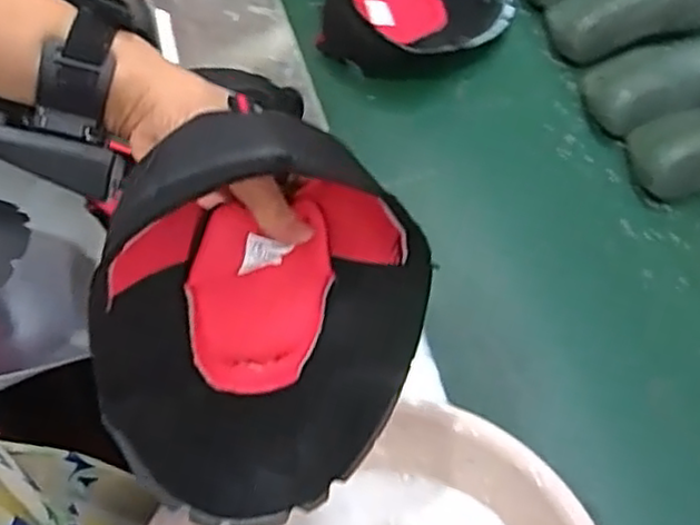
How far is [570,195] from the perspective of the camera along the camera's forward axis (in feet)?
2.591

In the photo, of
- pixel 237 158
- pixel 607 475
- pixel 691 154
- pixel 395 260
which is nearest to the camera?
pixel 237 158

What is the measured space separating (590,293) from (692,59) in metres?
0.287

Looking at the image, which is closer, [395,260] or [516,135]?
[395,260]

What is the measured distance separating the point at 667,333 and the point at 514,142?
268 millimetres

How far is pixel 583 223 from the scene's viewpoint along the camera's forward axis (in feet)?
2.525

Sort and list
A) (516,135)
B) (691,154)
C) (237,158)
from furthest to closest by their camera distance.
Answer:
1. (516,135)
2. (691,154)
3. (237,158)

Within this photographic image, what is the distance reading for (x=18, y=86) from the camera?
15.87 inches

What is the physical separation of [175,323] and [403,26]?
619mm

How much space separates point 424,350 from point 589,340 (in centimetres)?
16.3

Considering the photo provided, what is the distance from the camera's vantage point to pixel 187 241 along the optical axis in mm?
402

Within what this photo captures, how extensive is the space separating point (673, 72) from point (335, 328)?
555 mm

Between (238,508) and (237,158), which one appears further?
(238,508)

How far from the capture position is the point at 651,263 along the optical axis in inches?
29.08

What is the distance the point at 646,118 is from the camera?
793 millimetres

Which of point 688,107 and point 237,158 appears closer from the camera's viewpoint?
point 237,158

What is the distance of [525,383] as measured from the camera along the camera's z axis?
0.680m

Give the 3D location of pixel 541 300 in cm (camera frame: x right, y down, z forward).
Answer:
(19.0, 3.8, 73.0)

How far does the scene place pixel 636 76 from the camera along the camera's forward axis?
0.796 metres

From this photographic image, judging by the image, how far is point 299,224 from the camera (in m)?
0.416

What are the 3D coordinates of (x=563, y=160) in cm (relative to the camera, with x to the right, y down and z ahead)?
(23.6, -11.2, 81.2)

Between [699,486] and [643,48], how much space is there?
1.599 ft

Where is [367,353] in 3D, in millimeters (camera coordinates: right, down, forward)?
(11, 54, 435)
